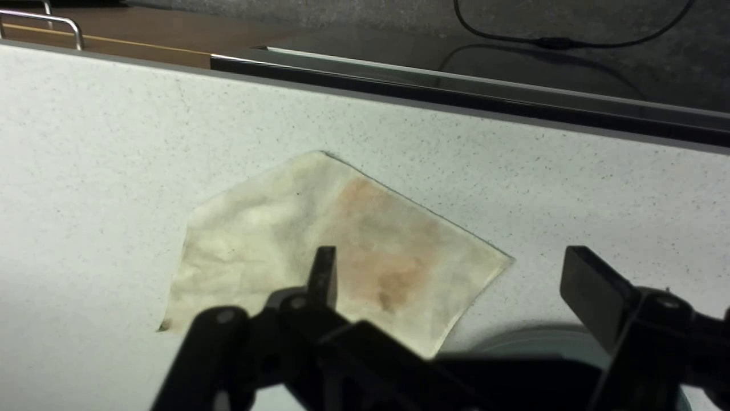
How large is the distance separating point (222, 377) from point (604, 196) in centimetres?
33.9

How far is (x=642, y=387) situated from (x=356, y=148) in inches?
11.81

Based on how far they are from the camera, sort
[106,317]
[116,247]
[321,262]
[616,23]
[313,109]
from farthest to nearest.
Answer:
[616,23], [106,317], [116,247], [313,109], [321,262]

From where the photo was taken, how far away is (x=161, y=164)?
15.73 inches

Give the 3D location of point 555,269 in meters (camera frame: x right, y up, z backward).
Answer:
(0.169, -0.057, -0.377)

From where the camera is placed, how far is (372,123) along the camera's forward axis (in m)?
0.35

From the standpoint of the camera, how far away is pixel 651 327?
0.10 meters

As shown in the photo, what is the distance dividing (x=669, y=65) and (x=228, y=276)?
1.13 meters

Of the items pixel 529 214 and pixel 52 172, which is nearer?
pixel 529 214

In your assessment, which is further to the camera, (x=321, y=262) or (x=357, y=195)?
(x=357, y=195)

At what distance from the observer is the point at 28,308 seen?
525 mm

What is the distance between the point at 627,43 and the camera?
1.02 meters

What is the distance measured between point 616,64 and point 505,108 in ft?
2.83

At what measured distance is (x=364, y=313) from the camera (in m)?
0.43

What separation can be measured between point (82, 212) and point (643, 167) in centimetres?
52.9

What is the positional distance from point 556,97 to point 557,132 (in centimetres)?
10.7

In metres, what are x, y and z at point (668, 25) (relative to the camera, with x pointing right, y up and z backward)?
(0.711, 0.426, -0.987)

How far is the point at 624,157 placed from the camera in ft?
1.06

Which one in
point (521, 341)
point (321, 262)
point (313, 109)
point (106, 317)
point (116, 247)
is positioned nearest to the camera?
point (321, 262)

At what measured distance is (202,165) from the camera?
0.39 meters

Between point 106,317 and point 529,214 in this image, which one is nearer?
point 529,214

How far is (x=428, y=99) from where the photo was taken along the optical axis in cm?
38.1

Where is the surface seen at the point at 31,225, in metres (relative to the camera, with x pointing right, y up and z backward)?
(-0.370, -0.021, -0.462)
